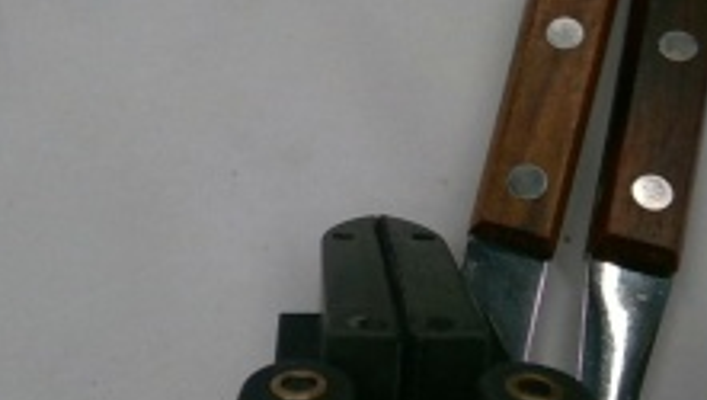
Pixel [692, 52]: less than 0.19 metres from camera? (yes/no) yes
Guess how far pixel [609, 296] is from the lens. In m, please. I'd say 0.107 metres.
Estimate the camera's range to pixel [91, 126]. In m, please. Pixel [91, 126] sits about 0.129 metres away.
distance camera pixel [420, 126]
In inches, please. Roughly 5.0 inches from the viewpoint.
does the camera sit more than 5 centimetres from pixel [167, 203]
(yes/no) yes
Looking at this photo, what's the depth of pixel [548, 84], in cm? 11.6 centimetres from the camera.
